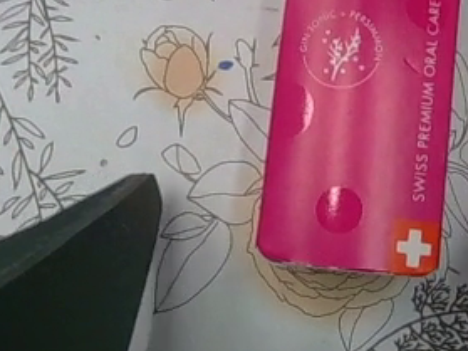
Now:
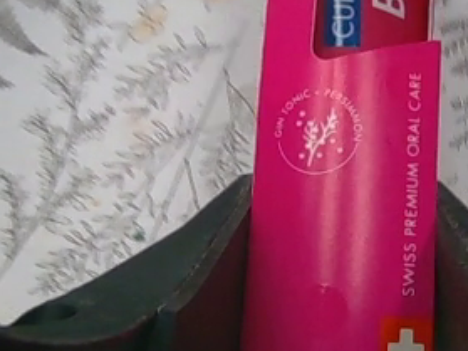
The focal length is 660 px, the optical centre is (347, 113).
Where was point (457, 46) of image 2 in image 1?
out of view
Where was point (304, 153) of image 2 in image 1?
moved
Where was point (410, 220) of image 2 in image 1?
moved
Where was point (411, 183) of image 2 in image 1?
moved
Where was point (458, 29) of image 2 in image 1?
out of view
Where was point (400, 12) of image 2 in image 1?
moved
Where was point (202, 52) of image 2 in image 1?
out of view
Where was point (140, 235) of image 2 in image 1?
out of view
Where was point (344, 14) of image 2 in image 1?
moved
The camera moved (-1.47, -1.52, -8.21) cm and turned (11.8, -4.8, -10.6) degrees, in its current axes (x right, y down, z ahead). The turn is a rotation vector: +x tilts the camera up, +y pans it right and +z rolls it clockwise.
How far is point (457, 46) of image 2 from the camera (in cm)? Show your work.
Match in image 1: out of view, so can't triangulate
Estimated depth ~ 27.3 cm
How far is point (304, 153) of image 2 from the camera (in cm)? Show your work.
Match in image 1: it moved, so can't triangulate
Estimated depth ~ 12.0 cm
